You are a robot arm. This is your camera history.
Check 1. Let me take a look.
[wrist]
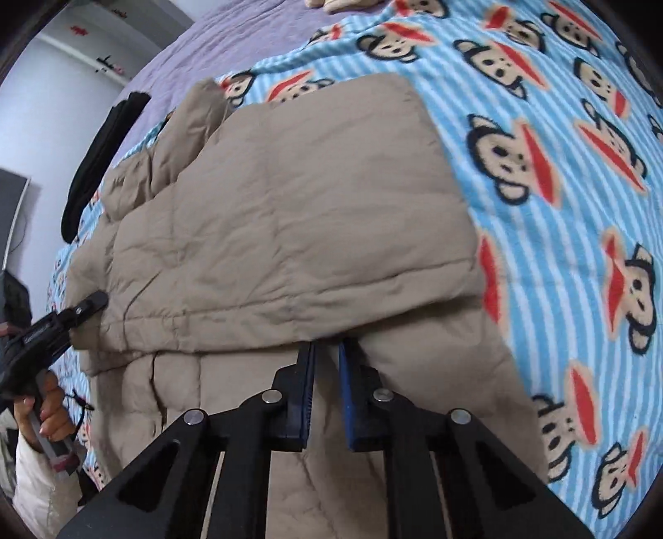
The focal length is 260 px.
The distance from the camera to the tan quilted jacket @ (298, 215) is 0.127 meters.
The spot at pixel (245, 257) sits 0.137 meters from the camera.
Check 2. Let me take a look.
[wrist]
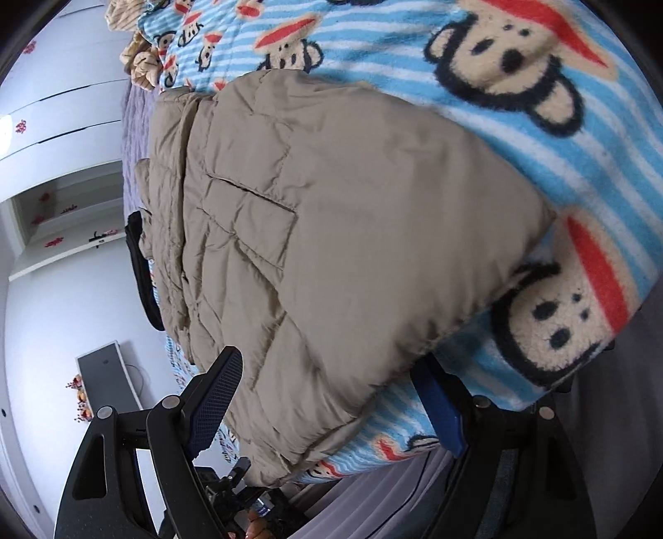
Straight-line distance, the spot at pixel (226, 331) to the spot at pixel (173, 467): 0.166 meters.
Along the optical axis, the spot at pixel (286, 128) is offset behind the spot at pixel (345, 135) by 0.028 meters.
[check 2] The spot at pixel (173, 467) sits 0.044 meters from the camera.
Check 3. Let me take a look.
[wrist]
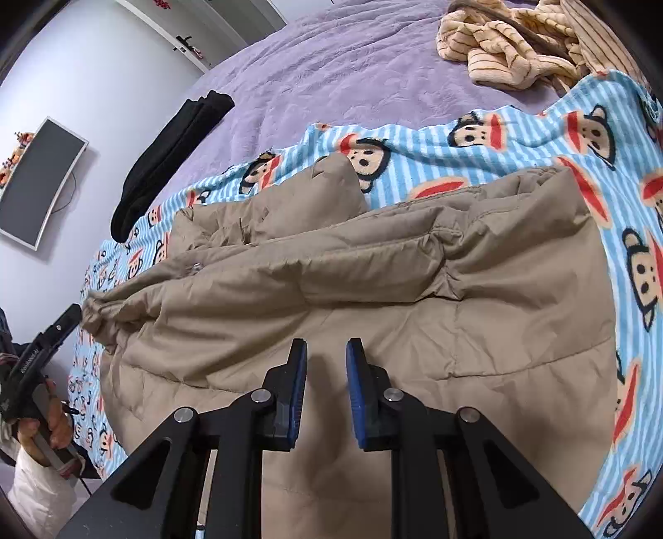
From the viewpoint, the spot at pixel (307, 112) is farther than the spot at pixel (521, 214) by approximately 0.244 meters.
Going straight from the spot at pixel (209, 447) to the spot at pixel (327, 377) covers 0.092 meters.
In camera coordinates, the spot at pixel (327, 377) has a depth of 0.144 meters.
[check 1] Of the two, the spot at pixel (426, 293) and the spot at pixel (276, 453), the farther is the spot at pixel (276, 453).
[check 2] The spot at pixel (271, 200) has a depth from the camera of 0.133 meters.
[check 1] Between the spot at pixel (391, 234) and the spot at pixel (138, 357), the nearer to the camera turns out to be the spot at pixel (391, 234).
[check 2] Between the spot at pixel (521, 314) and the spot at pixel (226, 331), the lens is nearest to the spot at pixel (521, 314).
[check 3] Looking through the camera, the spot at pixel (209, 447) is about 0.060 meters away.
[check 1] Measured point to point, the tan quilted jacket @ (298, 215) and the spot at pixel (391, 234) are 0.048 meters apart.
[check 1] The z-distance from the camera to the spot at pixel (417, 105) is 0.120 meters.
